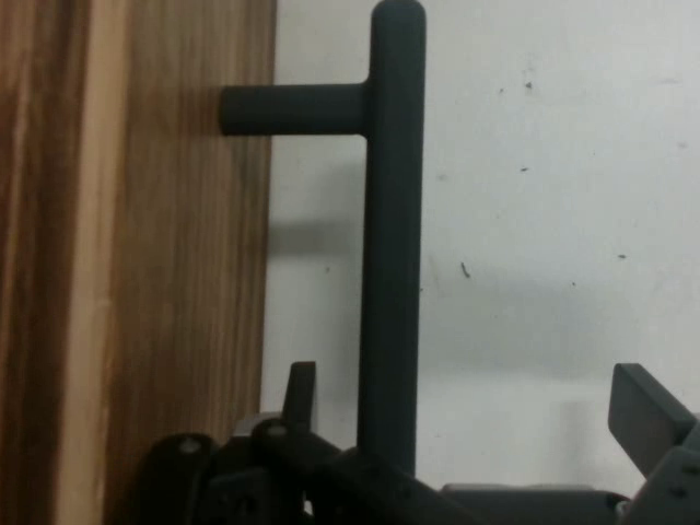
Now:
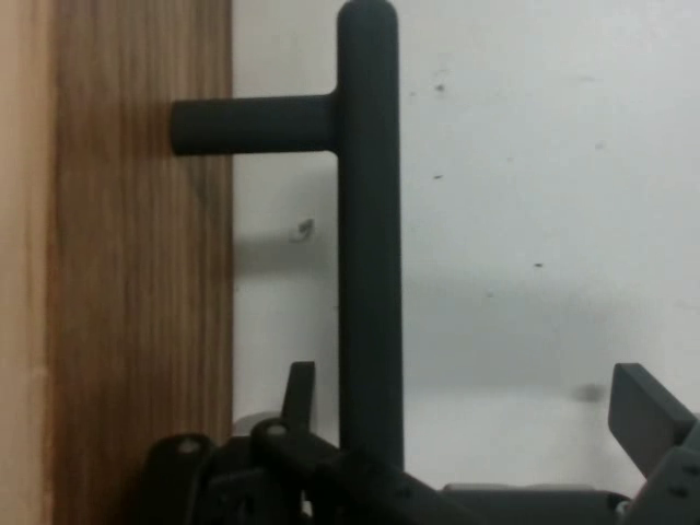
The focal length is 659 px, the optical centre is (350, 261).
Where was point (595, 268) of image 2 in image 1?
[680, 261]
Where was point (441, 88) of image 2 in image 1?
[530, 86]
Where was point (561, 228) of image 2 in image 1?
[647, 221]
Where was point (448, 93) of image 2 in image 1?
[537, 92]
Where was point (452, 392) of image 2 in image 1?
[534, 374]
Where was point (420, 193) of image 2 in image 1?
[509, 183]
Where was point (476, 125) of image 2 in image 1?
[566, 120]
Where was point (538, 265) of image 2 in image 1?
[624, 255]
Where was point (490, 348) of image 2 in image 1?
[573, 334]
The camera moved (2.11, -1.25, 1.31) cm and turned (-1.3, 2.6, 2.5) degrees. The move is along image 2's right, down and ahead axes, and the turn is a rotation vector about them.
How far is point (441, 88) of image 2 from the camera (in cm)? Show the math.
Match in image 1: (530, 86)
Lens distortion: small
Corrected for the turn = (530, 86) rotated by (1.3, -2.6, -2.5) degrees = (491, 65)
Parallax in x = 491 − 441 = 50 px
Pixels from centre = 491 − 350 = 141 px
Depth = (focal length × move right − pixels from centre × move ahead) / parallax = (659 × 2.11 − 141 × 1.31) / 50 = (1390.49 − 184.71) / 50 = 1205.78 / 50 = 24.1 cm
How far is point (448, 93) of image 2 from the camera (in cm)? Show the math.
Match in image 1: (537, 92)
Lens distortion: small
Corrected for the turn = (537, 92) rotated by (1.3, -2.6, -2.5) degrees = (498, 71)
Parallax in x = 498 − 448 = 50 px
Pixels from centre = 498 − 350 = 148 px
Depth = (focal length × move right − pixels from centre × move ahead) / parallax = (659 × 2.11 − 148 × 1.31) / 50 = (1390.49 − 193.88) / 50 = 1196.61 / 50 = 23.9 cm
